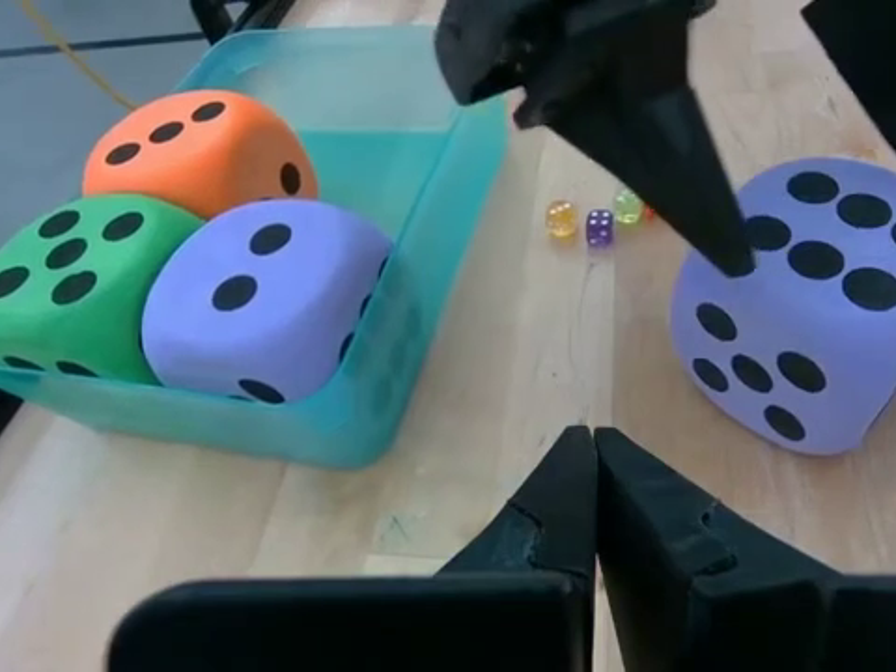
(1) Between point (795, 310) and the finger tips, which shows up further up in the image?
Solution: Point (795, 310) is further up in the image.
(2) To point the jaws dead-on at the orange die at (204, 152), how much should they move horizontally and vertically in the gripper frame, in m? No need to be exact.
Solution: Shift 0.16 m left and 0.04 m up.
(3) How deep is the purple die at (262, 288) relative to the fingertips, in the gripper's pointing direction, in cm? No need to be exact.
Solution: Still 11 cm.
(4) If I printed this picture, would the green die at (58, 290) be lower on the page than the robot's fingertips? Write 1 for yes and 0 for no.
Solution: 0.
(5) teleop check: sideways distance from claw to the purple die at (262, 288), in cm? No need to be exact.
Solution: 11 cm left or so.
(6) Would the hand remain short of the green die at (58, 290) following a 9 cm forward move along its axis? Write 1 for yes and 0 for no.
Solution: 1
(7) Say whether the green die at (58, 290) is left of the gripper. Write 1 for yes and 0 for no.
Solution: 1
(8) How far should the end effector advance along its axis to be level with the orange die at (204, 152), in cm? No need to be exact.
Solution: About 19 cm along the axis.
